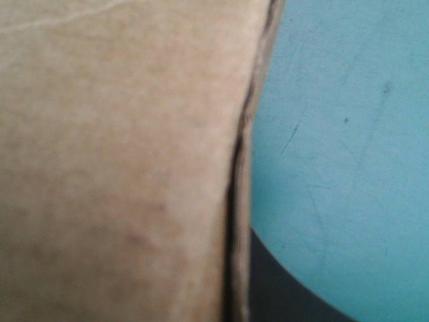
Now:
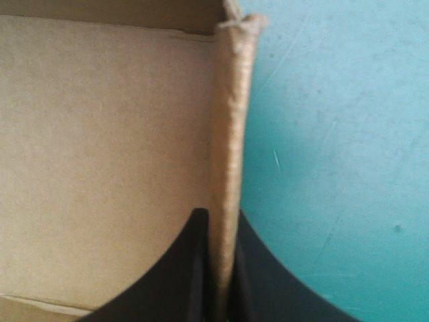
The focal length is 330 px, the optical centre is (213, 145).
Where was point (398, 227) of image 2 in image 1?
[348, 119]
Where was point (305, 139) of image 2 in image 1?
[280, 49]
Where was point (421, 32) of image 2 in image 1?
out of view
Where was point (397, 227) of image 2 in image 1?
[347, 119]
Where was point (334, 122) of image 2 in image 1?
[301, 37]
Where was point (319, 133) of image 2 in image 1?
[290, 45]
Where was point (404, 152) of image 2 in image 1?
[351, 61]
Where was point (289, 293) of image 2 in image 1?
on the gripper
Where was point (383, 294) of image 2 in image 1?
[338, 175]
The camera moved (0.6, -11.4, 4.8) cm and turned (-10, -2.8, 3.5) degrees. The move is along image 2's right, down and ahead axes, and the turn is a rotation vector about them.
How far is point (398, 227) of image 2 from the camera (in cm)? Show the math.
Match in image 1: (348, 119)
Lens distortion: small
Corrected for the turn = (348, 119) rotated by (10, 2.8, -3.5) degrees = (368, 49)
Parallax in y = 49 - 227 = -178 px
Pixels from centre = 49 - 145 = -96 px
Depth = (focal length · move down - pixels from centre · move ahead) / parallax = (330 · (-11.4) - (-96) · 4.8) / (-178) = (-3762 - (-460.8)) / (-178) = -3301.2 / (-178) = 18.5 cm
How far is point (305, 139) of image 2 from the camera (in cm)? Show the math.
Match in image 1: (280, 49)
Lens distortion: small
Corrected for the turn = (280, 49) rotated by (10, 2.8, -3.5) degrees = (294, -24)
Parallax in y = -24 - 139 = -163 px
Pixels from centre = -24 - 145 = -169 px
Depth = (focal length · move down - pixels from centre · move ahead) / parallax = (330 · (-11.4) - (-169) · 4.8) / (-163) = (-3762 - (-811.2)) / (-163) = -2950.8 / (-163) = 18.1 cm
